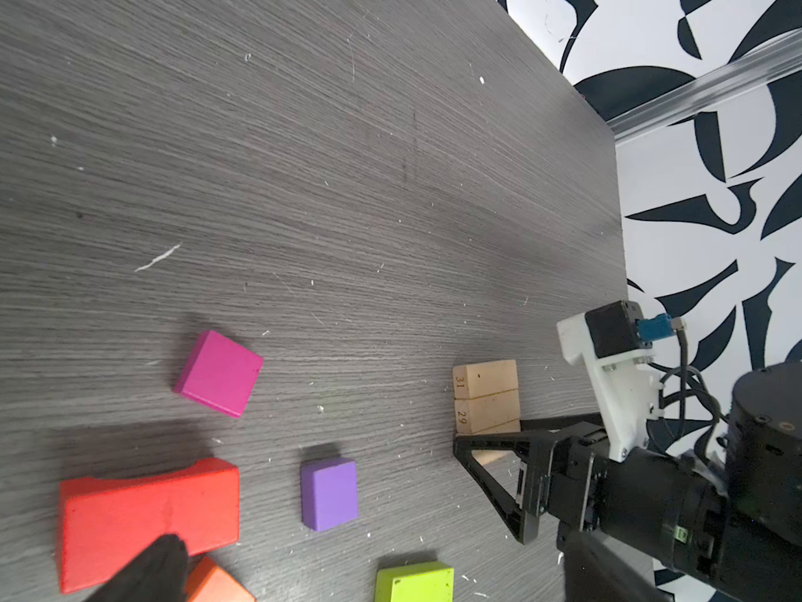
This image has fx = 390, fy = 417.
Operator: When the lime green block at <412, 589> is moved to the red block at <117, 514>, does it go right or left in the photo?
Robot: left
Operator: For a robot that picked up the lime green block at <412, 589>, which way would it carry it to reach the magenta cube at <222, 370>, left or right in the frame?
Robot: left
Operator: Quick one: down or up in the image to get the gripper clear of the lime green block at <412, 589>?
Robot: up
